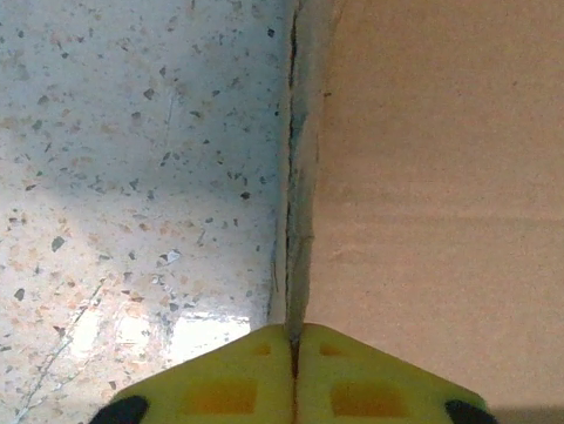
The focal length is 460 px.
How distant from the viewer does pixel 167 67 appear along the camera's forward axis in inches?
4.73

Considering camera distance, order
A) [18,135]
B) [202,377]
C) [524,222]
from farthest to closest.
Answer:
[524,222] > [18,135] > [202,377]

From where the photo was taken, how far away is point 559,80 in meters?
0.131

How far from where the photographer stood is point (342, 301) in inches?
5.66

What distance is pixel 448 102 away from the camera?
129mm

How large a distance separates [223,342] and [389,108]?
0.086 metres

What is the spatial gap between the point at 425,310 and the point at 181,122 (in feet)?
0.313

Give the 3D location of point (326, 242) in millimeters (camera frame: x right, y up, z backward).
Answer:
(13, -9, -137)

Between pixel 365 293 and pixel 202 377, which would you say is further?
pixel 365 293

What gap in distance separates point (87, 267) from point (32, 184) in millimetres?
27

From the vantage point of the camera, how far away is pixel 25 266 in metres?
0.130

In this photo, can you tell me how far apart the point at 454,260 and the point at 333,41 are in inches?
3.03

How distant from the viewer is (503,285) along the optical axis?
149 mm

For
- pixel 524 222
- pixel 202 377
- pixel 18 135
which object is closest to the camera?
pixel 202 377

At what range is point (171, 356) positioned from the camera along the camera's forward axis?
143mm

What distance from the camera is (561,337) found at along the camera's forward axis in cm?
15.7

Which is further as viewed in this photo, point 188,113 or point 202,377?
point 188,113

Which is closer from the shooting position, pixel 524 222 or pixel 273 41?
pixel 273 41

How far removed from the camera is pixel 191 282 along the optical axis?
13.7 centimetres

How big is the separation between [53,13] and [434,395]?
0.395 feet

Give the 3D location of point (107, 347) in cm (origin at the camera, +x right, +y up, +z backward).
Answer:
(-5.2, -4.0, -14.0)

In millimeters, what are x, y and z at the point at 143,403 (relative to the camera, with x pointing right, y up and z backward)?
(-19, -26, -64)
